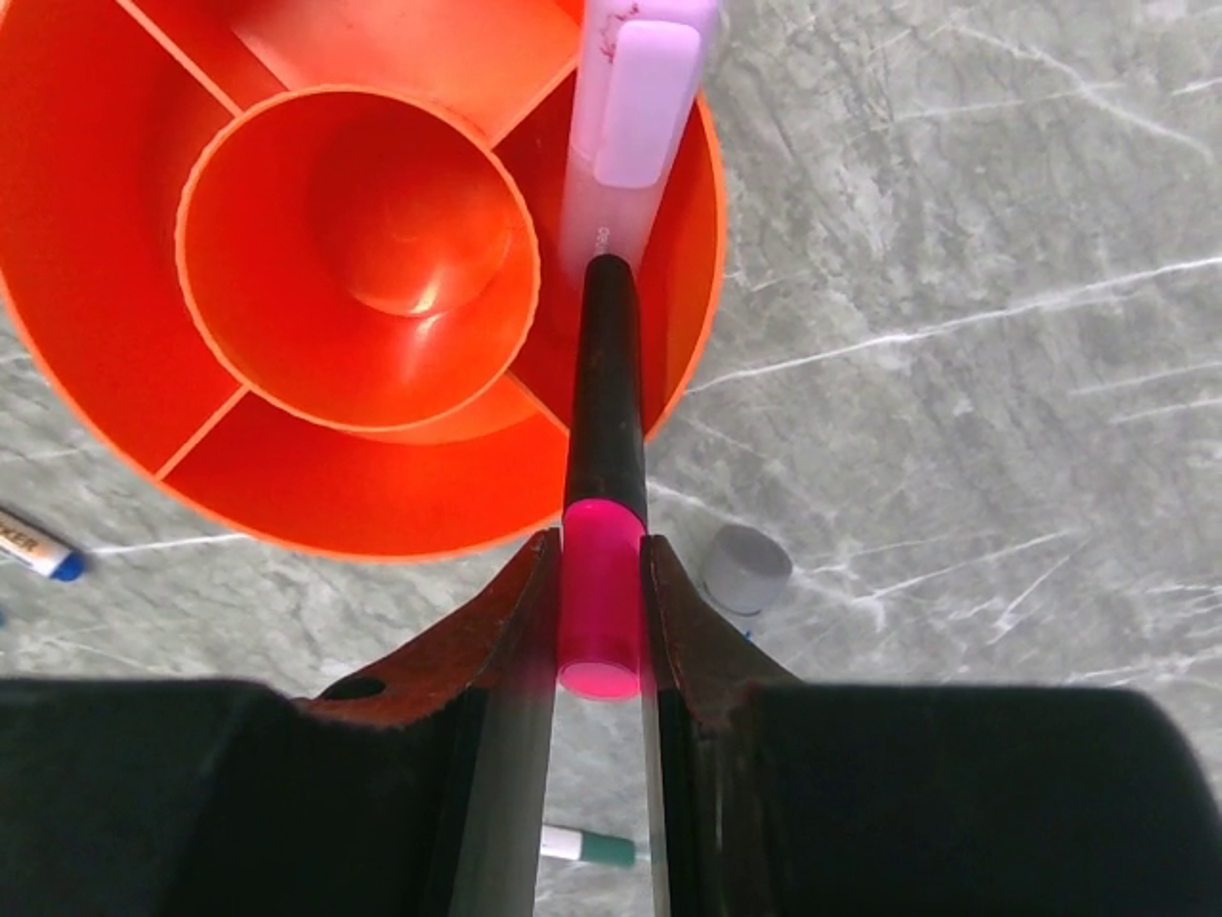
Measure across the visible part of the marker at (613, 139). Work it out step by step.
Actual span ≈ 2.2 cm
Opposite edges: (569, 135), (676, 147)
Span in pixels = √((676 - 569)² + (147 - 135)²) = 108 px
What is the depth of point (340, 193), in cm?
18.8
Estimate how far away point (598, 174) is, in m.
0.157
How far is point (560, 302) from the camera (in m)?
0.207
